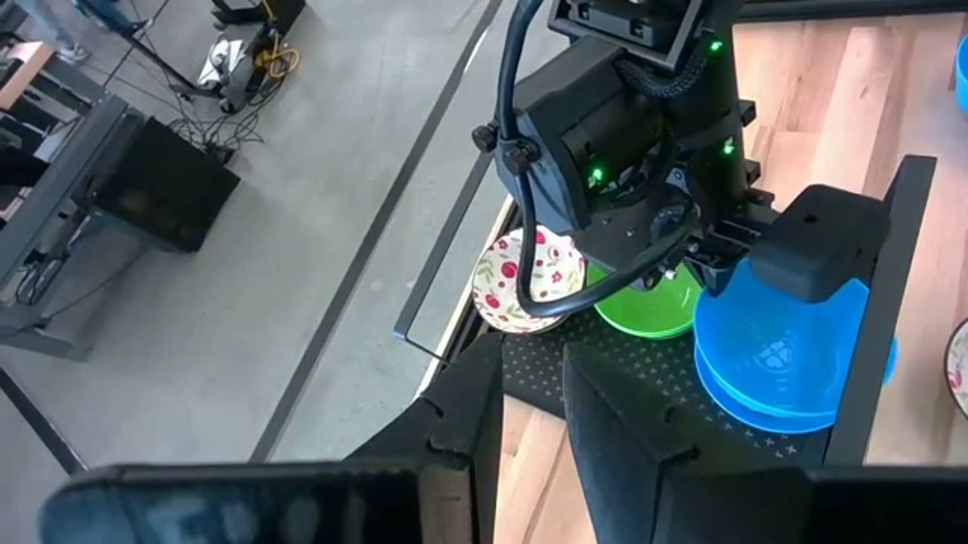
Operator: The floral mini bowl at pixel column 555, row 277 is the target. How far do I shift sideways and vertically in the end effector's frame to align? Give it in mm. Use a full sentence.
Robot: Aligning the claw with the floral mini bowl at pixel column 555, row 277 in the gripper's own frame takes 61mm right and 125mm down.
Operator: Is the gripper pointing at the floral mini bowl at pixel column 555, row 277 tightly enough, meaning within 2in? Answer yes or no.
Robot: No
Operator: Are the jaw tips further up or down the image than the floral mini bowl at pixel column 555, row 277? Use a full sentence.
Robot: In the image, the jaw tips appear further down.
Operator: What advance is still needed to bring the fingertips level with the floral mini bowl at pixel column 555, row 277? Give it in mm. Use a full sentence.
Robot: In the pointing direction, the distance still to close between the jaws and the floral mini bowl at pixel column 555, row 277 is 399mm.
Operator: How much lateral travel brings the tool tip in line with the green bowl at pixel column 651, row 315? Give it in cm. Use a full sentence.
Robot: I need to move sideways to line up with the green bowl at pixel column 651, row 315, and the move is 14.4cm right.
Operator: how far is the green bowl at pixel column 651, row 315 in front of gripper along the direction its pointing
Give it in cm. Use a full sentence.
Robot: Looking down the gripper's axis, the fingertips are behind the green bowl at pixel column 651, row 315 by 33.1cm.
